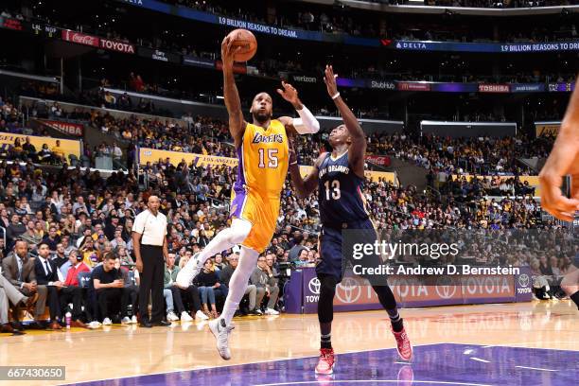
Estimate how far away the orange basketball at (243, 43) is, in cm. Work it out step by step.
Edges: (242, 28), (242, 62)
True size ~ 31.6 cm
Apparent size = 62 - 28 = 34 px
Focal length ~ 690 px
Distance = focal length * true size / apparent size = 690 * 31.6 / 34 = 641.3 cm
